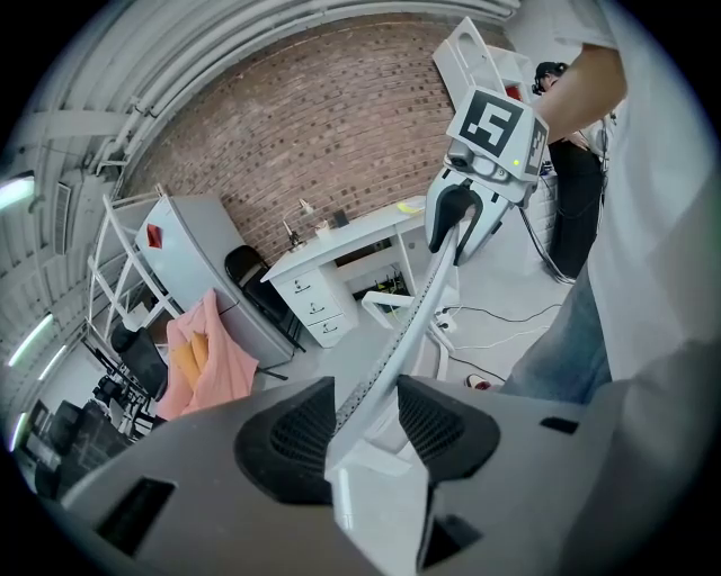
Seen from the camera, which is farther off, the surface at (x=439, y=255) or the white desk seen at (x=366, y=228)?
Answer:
The white desk seen at (x=366, y=228).
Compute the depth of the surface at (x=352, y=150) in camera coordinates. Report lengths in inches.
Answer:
About 42.8 in.
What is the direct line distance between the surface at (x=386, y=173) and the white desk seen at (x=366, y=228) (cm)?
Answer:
About 65.6 cm.
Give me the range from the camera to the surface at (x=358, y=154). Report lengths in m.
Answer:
About 1.109 m.
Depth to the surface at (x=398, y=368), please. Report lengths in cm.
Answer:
About 10.2 cm.
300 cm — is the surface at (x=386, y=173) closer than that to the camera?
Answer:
Yes.
